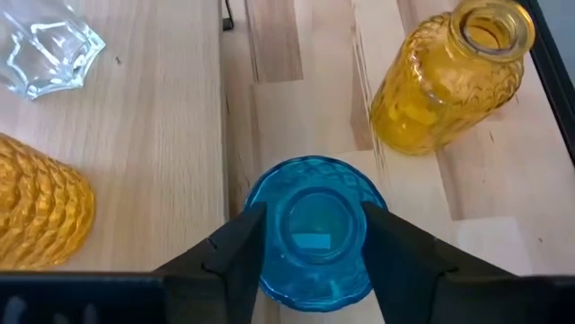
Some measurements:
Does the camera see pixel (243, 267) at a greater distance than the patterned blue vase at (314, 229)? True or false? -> false
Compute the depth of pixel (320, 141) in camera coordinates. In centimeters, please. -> 21.5 cm
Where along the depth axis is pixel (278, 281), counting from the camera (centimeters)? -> 10.9 cm
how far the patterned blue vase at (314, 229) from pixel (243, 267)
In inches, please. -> 1.7 in
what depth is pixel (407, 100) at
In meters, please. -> 0.161 m
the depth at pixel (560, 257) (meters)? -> 0.189 m
